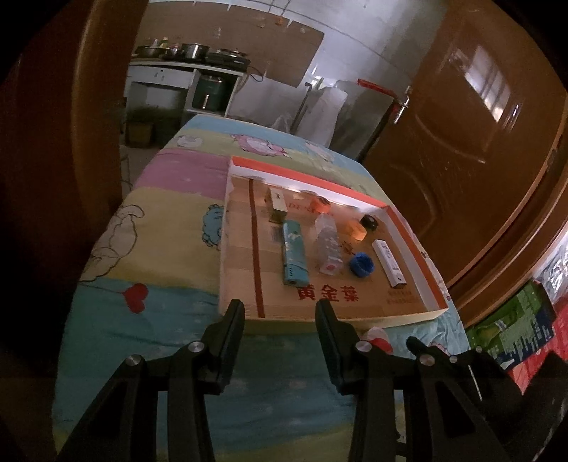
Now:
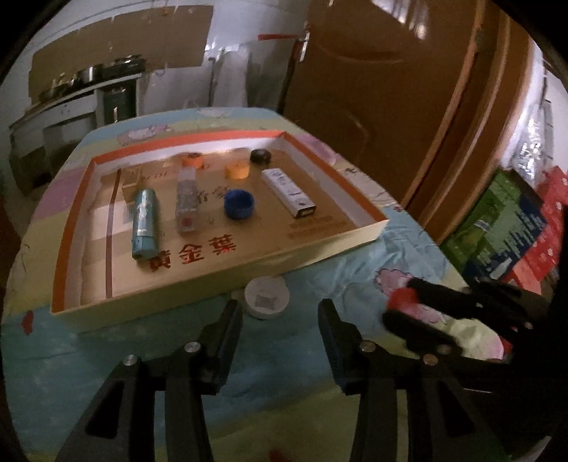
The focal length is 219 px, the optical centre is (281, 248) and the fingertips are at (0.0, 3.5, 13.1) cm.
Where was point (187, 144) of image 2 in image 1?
[314, 185]
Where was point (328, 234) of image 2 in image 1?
[412, 310]
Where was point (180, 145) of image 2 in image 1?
[308, 183]
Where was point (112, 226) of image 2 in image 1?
[257, 241]
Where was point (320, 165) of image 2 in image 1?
[410, 246]
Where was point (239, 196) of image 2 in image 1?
[364, 260]
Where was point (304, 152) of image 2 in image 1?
[399, 230]
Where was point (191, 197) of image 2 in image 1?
[337, 248]
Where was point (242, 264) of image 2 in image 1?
[369, 318]
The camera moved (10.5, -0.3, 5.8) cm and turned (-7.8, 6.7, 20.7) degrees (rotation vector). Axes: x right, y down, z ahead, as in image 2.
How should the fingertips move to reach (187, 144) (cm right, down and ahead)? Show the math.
Same point in image 1: (314, 185)
Lens distortion: too large to triangulate
Estimated depth ≈ 26.1 cm
Right of the camera ≈ -13.2 cm
Down from the camera ≈ -14.6 cm
Offset = (right, down, depth) - fingertips = (-13.2, -14.6, 26.1) - (0.0, 3.5, 13.1) = (-13.2, -18.1, 13.0) cm
Is that point where the fingertips would close? no
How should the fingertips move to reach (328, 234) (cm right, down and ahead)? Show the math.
Same point in image 1: (412, 310)
Lens distortion: too large to triangulate
Estimated depth ≈ 22.0 cm
Right of the camera = (x - centre x) · depth / focal length = (328 - 281) · 22.0 / 219 = 4.7 cm
Down from the camera = (y - centre y) · depth / focal length = (234 - 248) · 22.0 / 219 = -1.4 cm
Offset = (right, down, depth) - fingertips = (4.7, -1.4, 22.0) - (0.0, 3.5, 13.1) = (4.7, -4.9, 8.9) cm
Is that point where the fingertips would close? no
